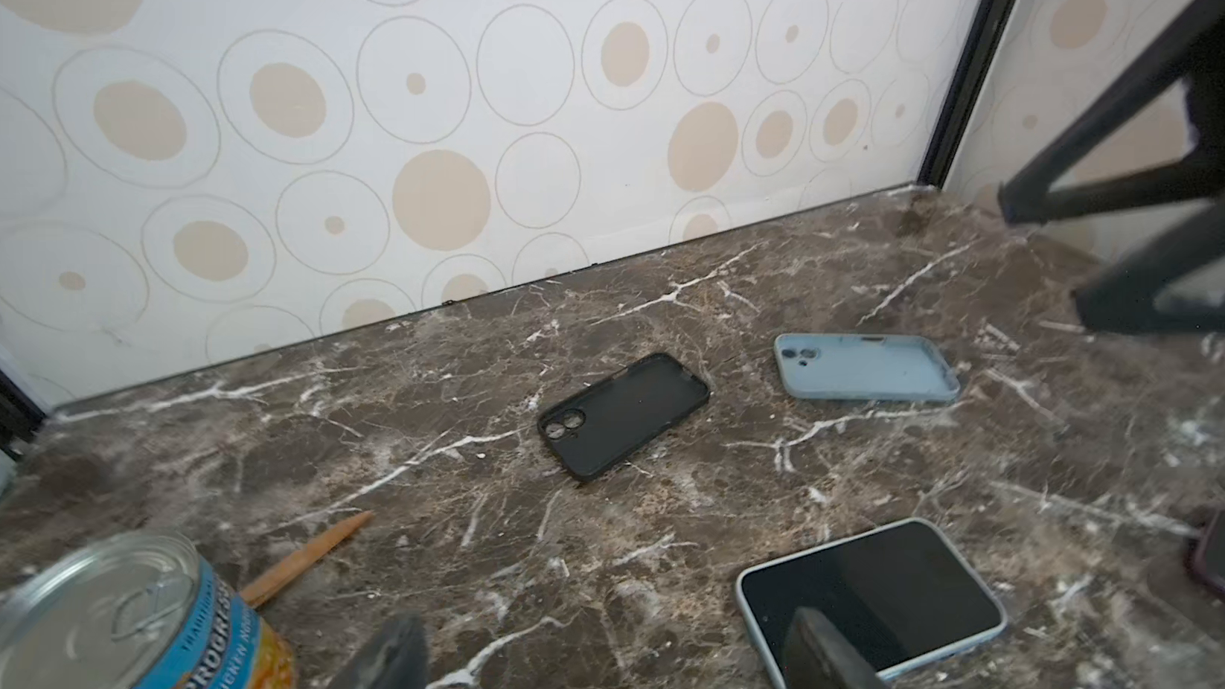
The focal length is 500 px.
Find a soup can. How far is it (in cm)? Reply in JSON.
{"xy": [122, 683], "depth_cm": 19.5}
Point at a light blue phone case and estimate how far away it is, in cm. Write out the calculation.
Location: (831, 367)
Opposite edges: (779, 365), (951, 369)
Apparent size = √((951 − 779)² + (369 − 365)²) = 172 px
True size ≈ 15.6 cm
Depth = focal length × true size ÷ apparent size = 500 × 15.6 ÷ 172 = 45.3 cm
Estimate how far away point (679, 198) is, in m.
0.674
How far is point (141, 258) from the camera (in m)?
0.465
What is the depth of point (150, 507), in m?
0.386
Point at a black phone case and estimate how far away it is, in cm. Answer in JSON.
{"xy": [633, 404], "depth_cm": 44.3}
